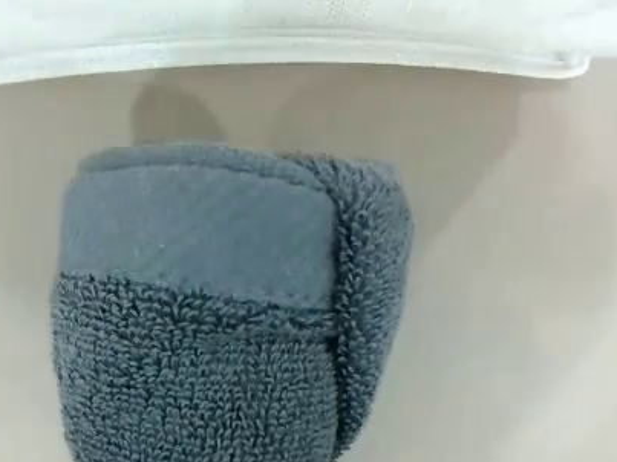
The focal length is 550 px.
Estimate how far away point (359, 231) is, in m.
0.095
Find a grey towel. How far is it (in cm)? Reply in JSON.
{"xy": [225, 305], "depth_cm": 8.9}
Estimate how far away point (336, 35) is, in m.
0.169
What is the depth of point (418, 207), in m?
0.199
